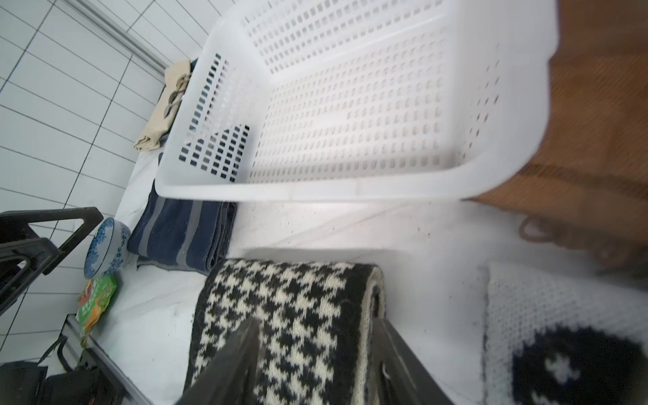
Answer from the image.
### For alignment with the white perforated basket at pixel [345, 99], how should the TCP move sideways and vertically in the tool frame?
Right by 0.034 m, up by 0.067 m

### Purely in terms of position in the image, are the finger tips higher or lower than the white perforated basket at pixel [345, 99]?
Lower

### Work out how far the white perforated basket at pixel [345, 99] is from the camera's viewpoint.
Approx. 0.301 m

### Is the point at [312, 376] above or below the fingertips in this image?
Below

